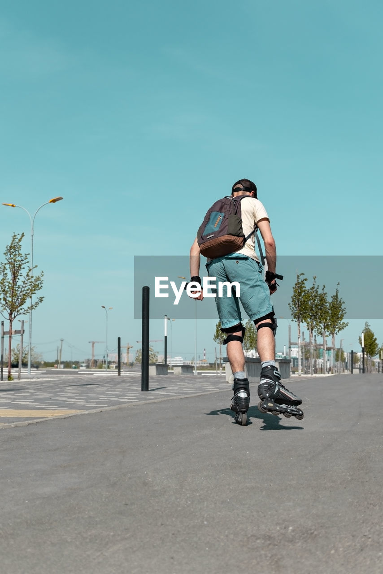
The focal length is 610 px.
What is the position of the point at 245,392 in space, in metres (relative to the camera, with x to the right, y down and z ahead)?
(0.44, 0.85, 4.93)

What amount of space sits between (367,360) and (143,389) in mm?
63740

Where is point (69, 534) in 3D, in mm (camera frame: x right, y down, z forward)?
(-400, 812, 2008)

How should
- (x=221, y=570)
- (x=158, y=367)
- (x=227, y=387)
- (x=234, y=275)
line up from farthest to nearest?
(x=158, y=367) > (x=227, y=387) > (x=234, y=275) > (x=221, y=570)

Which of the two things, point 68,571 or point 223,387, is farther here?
point 223,387

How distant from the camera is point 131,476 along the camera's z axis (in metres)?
2.86

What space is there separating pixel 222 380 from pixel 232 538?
2640 centimetres

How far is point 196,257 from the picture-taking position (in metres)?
5.74

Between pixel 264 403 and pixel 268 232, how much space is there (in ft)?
5.23

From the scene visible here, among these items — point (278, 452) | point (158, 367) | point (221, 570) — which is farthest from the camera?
point (158, 367)

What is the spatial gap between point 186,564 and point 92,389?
1375cm

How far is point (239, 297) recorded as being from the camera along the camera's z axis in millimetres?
5309

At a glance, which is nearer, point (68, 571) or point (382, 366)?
point (68, 571)

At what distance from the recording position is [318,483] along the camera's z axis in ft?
8.71

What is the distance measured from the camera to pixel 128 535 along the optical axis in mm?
1982

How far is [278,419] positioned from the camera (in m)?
5.32

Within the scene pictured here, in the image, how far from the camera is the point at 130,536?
1.97 m

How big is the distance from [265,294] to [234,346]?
556 millimetres

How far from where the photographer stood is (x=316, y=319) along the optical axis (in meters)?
48.7

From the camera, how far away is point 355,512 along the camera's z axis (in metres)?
2.19

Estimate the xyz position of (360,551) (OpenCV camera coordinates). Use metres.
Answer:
(0.50, 0.78, 1.80)

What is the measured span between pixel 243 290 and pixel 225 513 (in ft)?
10.4

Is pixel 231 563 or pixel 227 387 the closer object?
pixel 231 563
